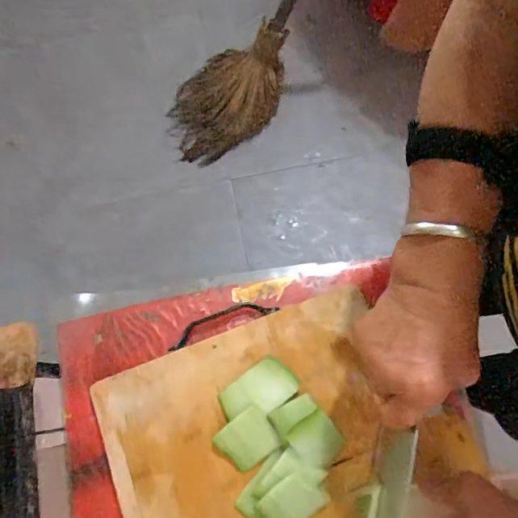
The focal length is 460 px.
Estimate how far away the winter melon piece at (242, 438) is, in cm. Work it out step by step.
Edge pixels: (218, 451), (265, 415)
Actual size: about 5.6 cm
Size in the image = sqrt((265 - 218)^2 + (451 - 415)^2) = 59 px
Depth = focal length * actual size / size in the image = 460 * 5.6 / 59 = 43.7 cm
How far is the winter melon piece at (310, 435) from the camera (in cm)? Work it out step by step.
Edge pixels: (297, 423), (333, 462)
Actual size: about 5.0 cm
Size in the image = sqrt((333 - 297)^2 + (462 - 423)^2) = 53 px
Depth = focal length * actual size / size in the image = 460 * 5.0 / 53 = 43.4 cm
